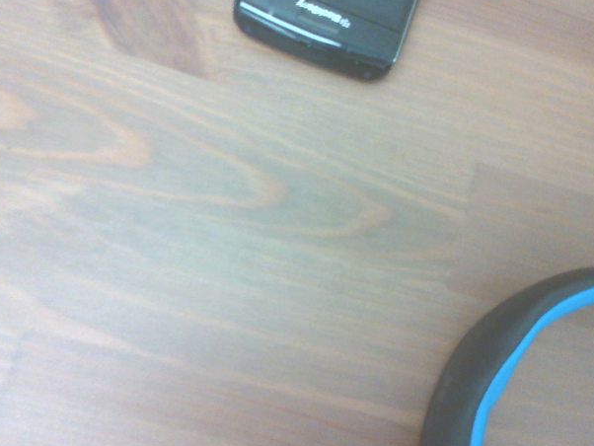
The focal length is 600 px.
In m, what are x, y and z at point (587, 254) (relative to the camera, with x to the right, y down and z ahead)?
(0.102, 0.011, 0.212)

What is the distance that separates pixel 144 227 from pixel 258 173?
1.61 inches

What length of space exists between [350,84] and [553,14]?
0.081 metres

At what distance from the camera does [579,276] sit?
189mm

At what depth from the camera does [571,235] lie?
0.696 ft

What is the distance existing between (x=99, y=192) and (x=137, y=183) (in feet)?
0.040

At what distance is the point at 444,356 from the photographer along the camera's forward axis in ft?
0.657

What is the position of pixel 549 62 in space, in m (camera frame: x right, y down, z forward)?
(0.092, -0.058, 0.219)

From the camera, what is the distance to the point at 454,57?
0.215 meters

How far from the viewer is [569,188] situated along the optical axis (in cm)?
21.4

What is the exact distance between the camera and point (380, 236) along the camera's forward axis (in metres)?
0.203

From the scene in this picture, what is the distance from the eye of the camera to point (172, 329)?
19.0cm

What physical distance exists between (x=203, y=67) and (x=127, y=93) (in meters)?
0.026

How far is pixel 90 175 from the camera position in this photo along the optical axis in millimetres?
194

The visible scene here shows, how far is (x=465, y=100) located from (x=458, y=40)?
0.86 inches

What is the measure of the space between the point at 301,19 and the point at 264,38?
0.014 m

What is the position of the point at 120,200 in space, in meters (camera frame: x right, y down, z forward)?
(-0.057, -0.007, 0.194)

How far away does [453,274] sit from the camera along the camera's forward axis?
0.205m
